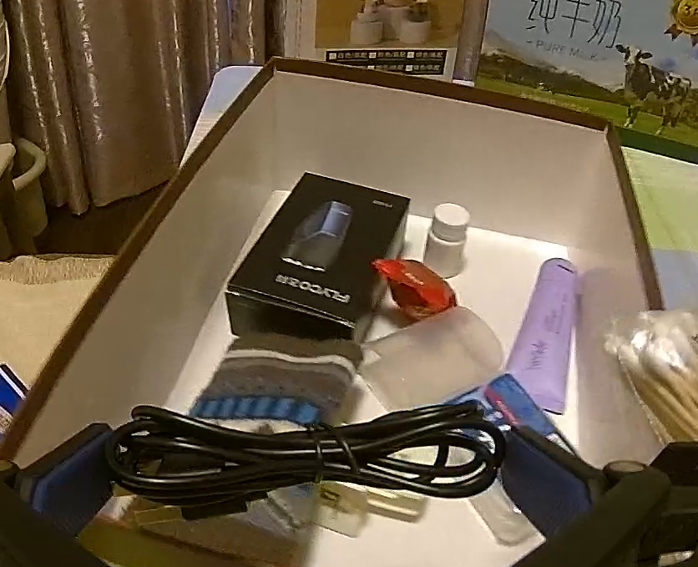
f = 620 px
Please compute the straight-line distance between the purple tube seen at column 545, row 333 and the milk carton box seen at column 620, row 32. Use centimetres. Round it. Close to 33 centimetres.
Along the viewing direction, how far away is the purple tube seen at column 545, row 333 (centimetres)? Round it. Roughly 37 centimetres from the viewpoint.
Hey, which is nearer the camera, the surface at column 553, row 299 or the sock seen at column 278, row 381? That's the sock seen at column 278, row 381.
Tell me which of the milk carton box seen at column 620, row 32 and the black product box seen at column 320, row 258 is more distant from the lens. The milk carton box, it's more distant.
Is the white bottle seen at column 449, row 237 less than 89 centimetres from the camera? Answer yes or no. Yes
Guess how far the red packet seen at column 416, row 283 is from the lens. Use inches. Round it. It's about 14 inches away.
